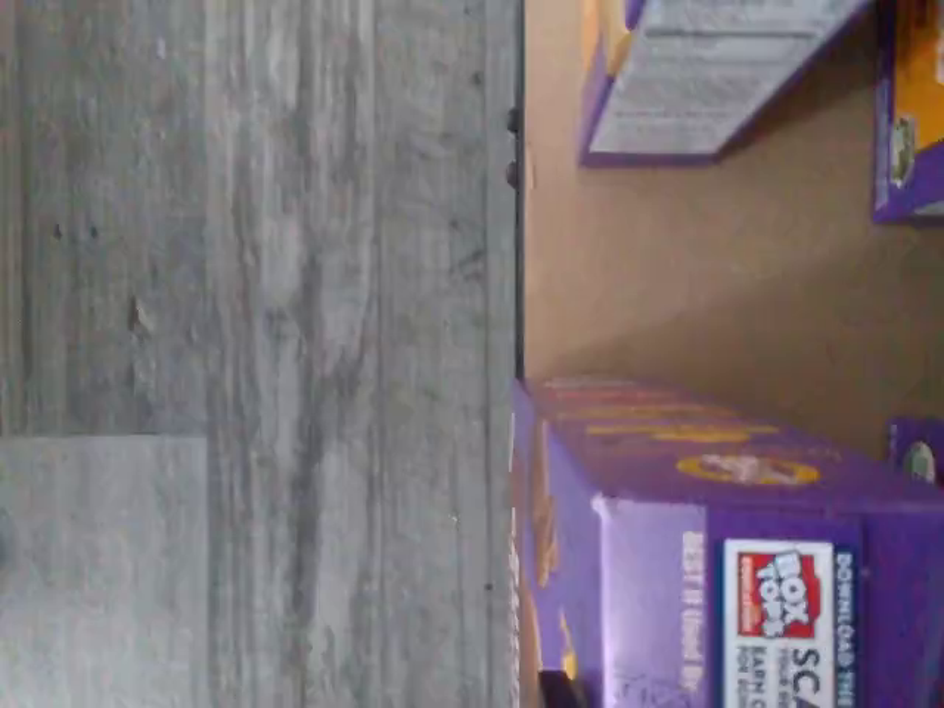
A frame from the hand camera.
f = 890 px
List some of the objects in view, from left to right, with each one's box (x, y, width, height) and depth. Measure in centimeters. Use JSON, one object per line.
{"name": "purple cardboard box", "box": [580, 0, 290, 167], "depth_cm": 22.1}
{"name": "purple cardboard box", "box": [873, 0, 71, 223], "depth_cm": 28.8}

